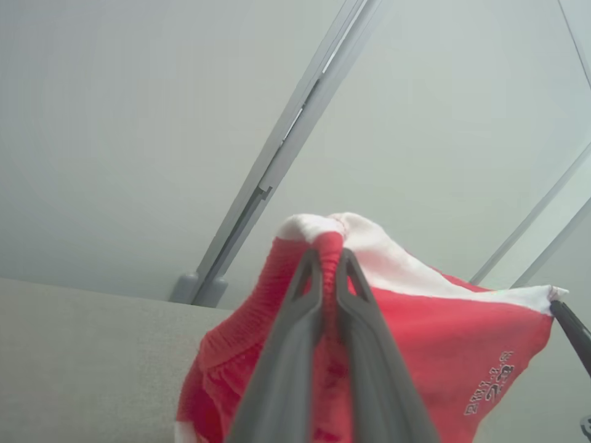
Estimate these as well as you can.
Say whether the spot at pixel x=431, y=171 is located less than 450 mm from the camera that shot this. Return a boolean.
False
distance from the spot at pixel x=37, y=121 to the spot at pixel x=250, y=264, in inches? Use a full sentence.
From the spot at pixel x=37, y=121 to the spot at pixel x=250, y=264 it is 18 in.
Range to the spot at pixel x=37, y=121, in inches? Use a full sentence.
The estimated depth of the spot at pixel x=37, y=121 from the camera is 19 in.
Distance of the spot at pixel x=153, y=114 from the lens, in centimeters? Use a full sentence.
The spot at pixel x=153, y=114 is at a depth of 53 cm.
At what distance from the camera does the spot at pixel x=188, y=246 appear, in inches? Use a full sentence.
Measured from the camera, the spot at pixel x=188, y=246 is 27 in away.
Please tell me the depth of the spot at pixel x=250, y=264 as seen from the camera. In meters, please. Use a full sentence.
The z-distance from the camera to the spot at pixel x=250, y=264 is 0.76 m.
